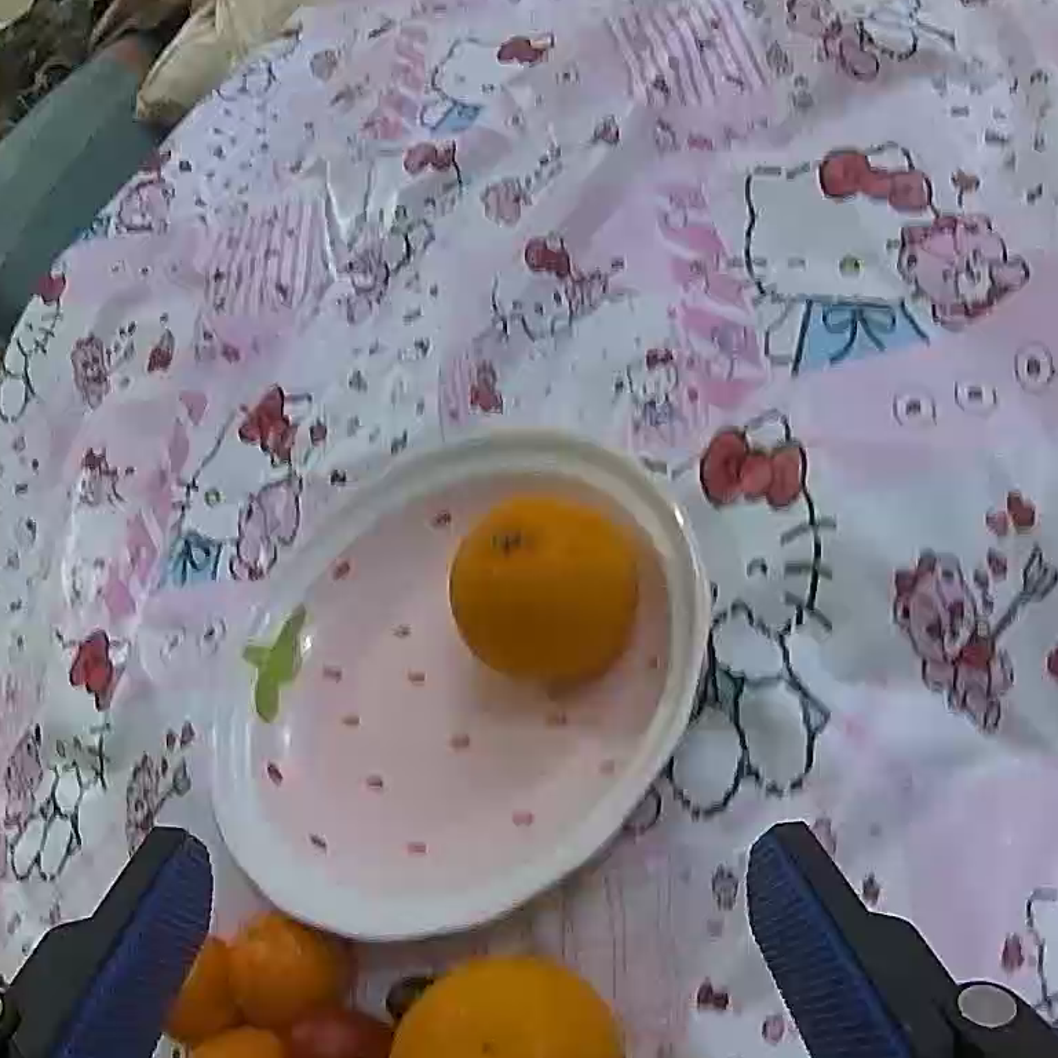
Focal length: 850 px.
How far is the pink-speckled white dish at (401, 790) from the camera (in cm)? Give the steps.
True size ~ 19.5 cm
Opposite edges: (292, 914), (626, 458)
Size in pixels = sqrt((626 - 292)**2 + (914 - 458)**2) = 565 px
Distance from the camera = focal length * true size / size in pixels = 850 * 19.5 / 565 = 29.3 cm
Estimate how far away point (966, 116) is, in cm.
28.1
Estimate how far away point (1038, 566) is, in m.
0.21
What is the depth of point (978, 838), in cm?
19.1
